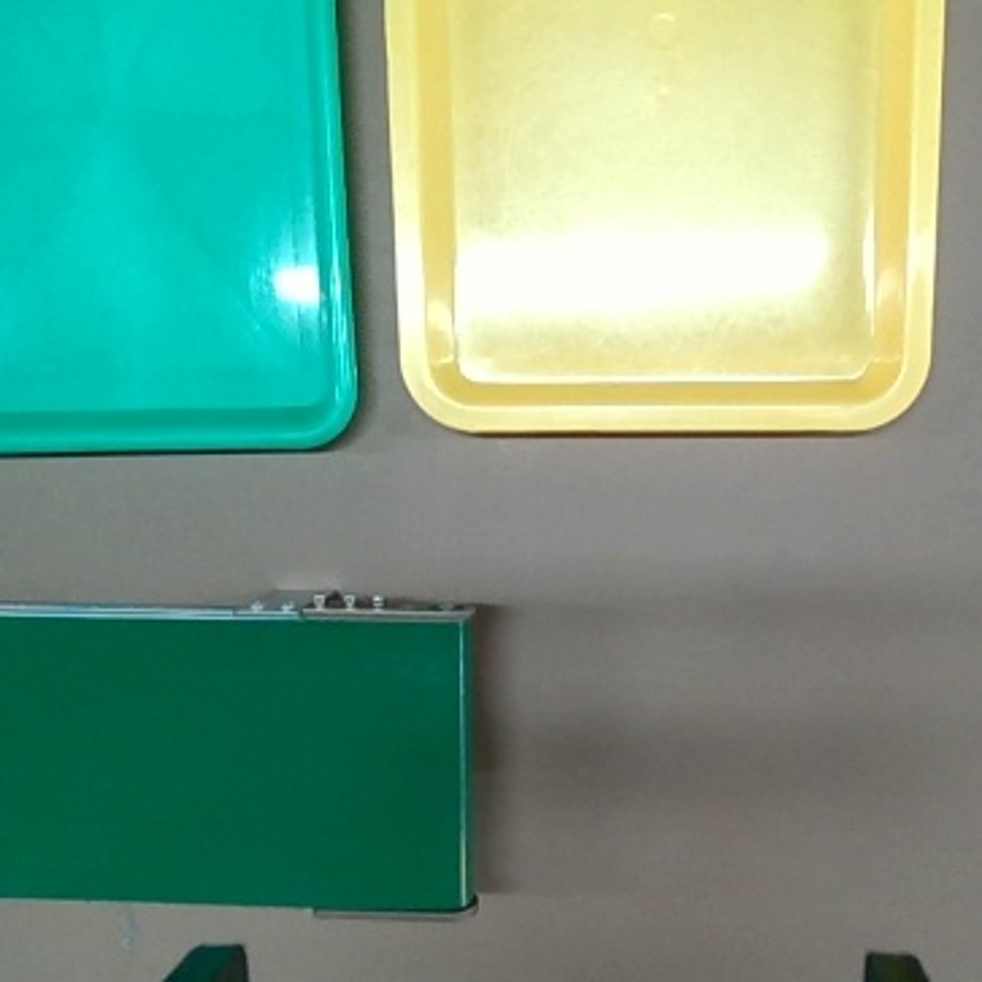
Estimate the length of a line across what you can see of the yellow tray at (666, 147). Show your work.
Real size ≈ 26.1 cm
Edge pixels: (396, 188), (934, 188)
Apparent size = 934 − 396 = 538 px
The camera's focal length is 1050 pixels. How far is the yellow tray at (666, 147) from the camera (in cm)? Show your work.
Distance from the camera = focal length × real size ÷ apparent size = 1050 × 26.1 ÷ 538 = 50.9 cm
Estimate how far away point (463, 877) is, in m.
0.53
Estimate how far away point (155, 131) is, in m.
0.53
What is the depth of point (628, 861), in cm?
59.2
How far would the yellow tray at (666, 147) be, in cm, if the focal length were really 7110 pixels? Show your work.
Distance from the camera = focal length × real size ÷ apparent size = 7110 × 26.1 ÷ 538 = 344.9 cm
